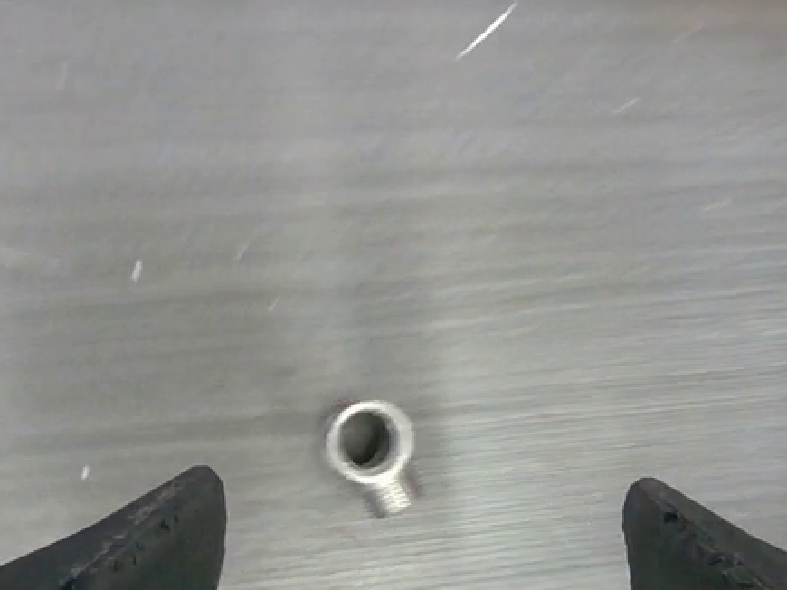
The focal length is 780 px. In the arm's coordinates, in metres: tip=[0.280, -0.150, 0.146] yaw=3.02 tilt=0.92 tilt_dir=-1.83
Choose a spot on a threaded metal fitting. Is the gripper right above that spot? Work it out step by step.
Threaded metal fitting: at (371, 440)
Going straight down, the gripper lands at: (358, 462)
Error right in the picture ≈ 0.006 m
Error up in the picture ≈ 0.008 m
Picture right, in the arm's axes = (cos(yaw), sin(yaw)) = (cos(3.02), sin(3.02)) = (-0.993, 0.121)
Picture up, in the arm's axes = (-sin(yaw), cos(yaw)) = (-0.121, -0.993)
Move = error right · picture right + error up · picture up = 0.006 · (-0.993, 0.121) + 0.008 · (-0.121, -0.993) = (-0.007, -0.007) m
Goal = tip + move = (0.280, -0.150) + (-0.007, -0.007) = (0.273, -0.157) m
Length of the move = √((-0.007)² + (-0.007)²) = 0.010 m
Lined up (within 0.02 m)? 0.010 < 0.02, so yes
